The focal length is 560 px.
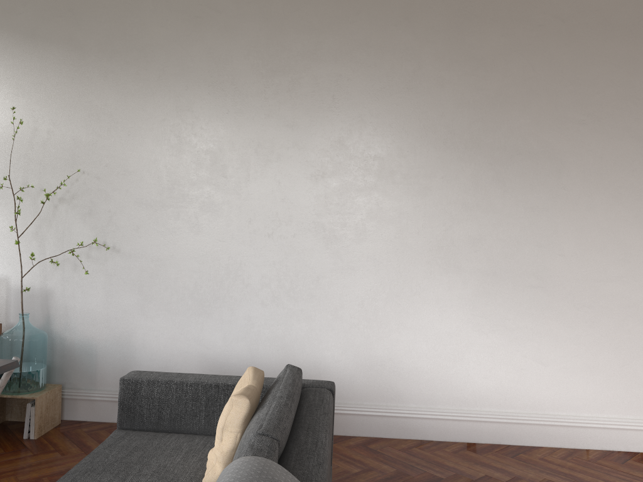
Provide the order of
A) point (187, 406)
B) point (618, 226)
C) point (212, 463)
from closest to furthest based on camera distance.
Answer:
point (212, 463) → point (187, 406) → point (618, 226)

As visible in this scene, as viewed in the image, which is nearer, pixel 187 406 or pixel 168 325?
pixel 187 406

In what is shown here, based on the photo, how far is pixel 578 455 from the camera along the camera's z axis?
4.00 metres

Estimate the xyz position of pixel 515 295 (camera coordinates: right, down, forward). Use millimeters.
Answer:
(1452, 320, 4160)

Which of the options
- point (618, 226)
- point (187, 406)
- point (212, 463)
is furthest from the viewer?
point (618, 226)

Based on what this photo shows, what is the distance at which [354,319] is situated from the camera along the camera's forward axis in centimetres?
422

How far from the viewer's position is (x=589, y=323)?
4143 mm

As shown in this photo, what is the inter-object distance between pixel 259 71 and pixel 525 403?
3.20 m

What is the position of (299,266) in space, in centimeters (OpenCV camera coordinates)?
(-16, 10, 422)

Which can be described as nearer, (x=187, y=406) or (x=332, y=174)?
(x=187, y=406)

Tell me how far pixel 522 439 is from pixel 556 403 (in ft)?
1.22

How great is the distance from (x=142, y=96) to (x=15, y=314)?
1.95m

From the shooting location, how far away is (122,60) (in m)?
4.24

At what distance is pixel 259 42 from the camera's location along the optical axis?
419 centimetres

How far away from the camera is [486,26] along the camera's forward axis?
411 cm

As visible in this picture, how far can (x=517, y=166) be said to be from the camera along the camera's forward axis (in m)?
4.13

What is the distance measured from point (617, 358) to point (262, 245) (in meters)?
2.79

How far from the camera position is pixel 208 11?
420 centimetres

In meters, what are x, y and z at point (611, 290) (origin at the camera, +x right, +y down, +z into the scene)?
(2.15, 0.28, 4.13)

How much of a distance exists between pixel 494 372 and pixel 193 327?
2311 millimetres

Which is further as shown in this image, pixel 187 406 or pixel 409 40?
pixel 409 40

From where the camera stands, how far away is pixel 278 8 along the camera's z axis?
164 inches

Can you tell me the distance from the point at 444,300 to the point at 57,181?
122 inches
